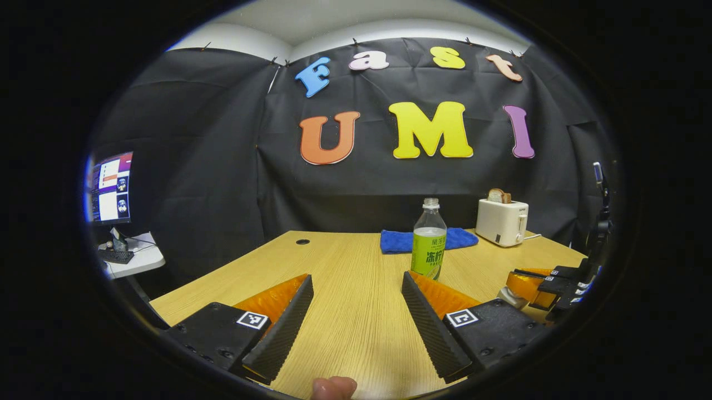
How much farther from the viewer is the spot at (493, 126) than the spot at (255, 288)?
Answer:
24.4cm
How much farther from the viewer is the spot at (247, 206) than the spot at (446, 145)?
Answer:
10.5cm
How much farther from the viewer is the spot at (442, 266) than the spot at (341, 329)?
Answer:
16.2cm
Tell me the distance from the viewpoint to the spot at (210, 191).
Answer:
56.8cm
